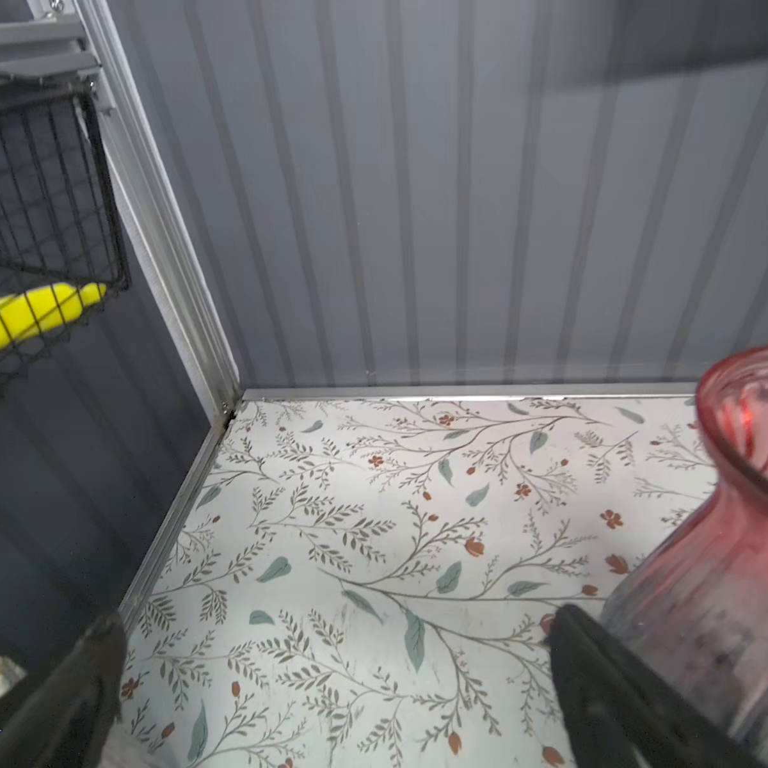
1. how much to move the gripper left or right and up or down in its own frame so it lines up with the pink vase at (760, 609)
Right by 16.7 cm; down by 6.2 cm
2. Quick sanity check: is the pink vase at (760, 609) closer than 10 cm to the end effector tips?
No
